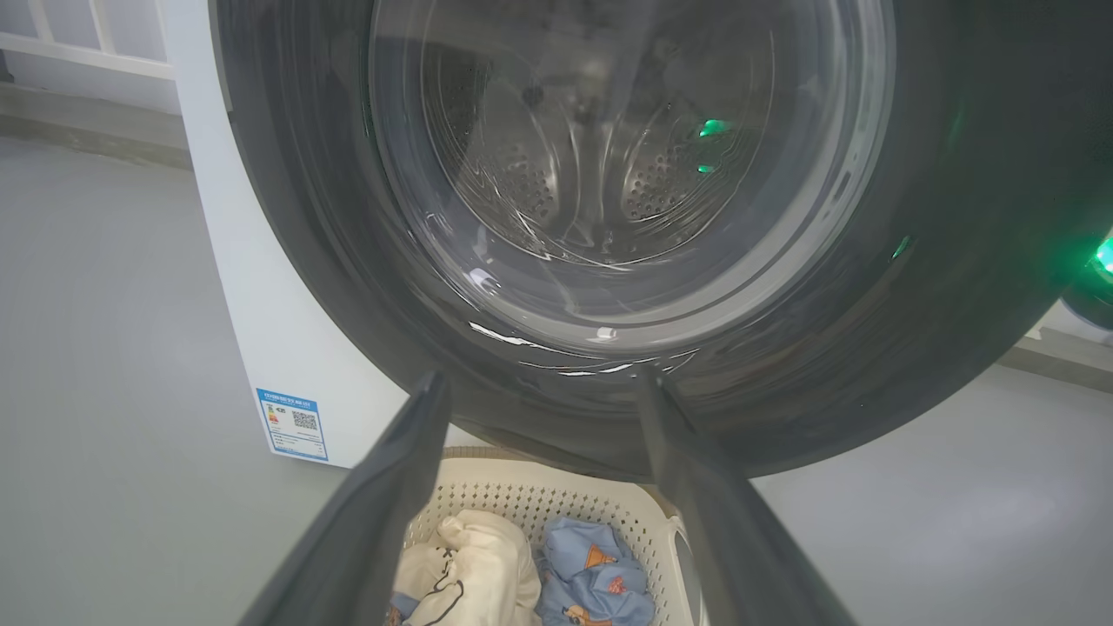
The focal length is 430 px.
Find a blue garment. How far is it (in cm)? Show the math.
Location: (593, 575)
Endpoints: (539, 571), (643, 571)
Size in the image = 643 - 539 = 104 px
True size ≈ 10.9 cm
Distance from the camera = focal length × true size / size in the image = 430 × 10.9 / 104 = 45.1 cm
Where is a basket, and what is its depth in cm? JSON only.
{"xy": [519, 489], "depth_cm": 48.0}
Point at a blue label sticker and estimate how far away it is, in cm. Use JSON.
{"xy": [291, 416], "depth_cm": 47.6}
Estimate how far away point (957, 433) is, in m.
0.925
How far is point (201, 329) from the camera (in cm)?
69.3
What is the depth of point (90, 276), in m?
0.733
